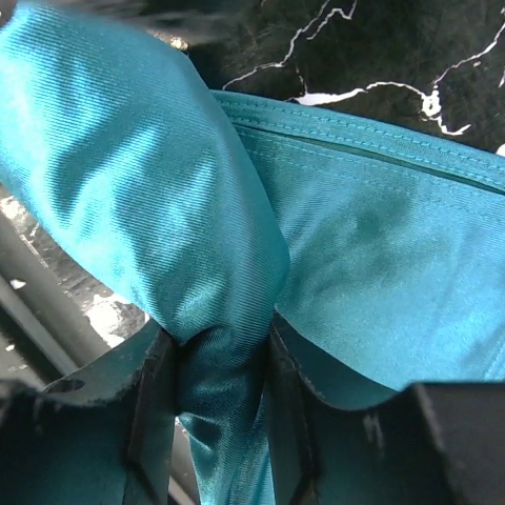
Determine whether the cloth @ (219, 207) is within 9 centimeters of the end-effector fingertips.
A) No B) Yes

B)

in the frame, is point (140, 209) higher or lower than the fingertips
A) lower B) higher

B)

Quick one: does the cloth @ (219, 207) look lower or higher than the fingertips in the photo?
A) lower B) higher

B)

